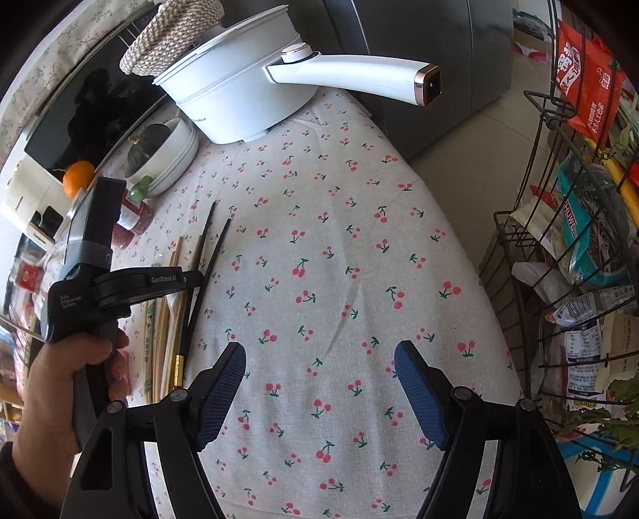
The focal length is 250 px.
Operator: Need depth of the black chopsticks near (208, 272) from the camera.
Robot: about 25.0 centimetres
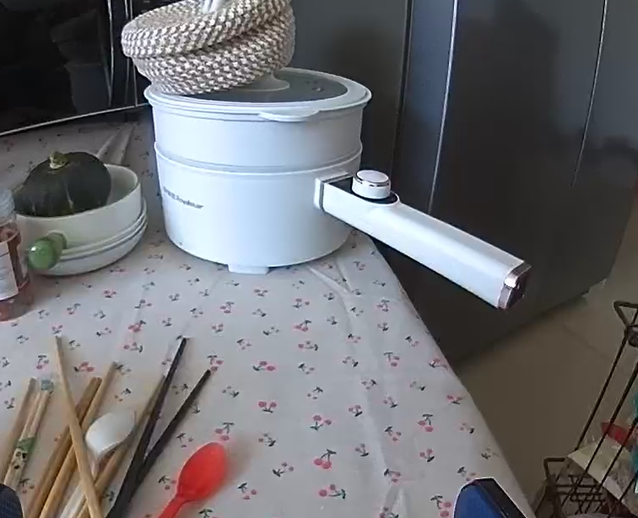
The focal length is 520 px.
Operator: Need depth of the tall grey fridge near (532, 39) from the camera.
Robot: about 61.8 centimetres
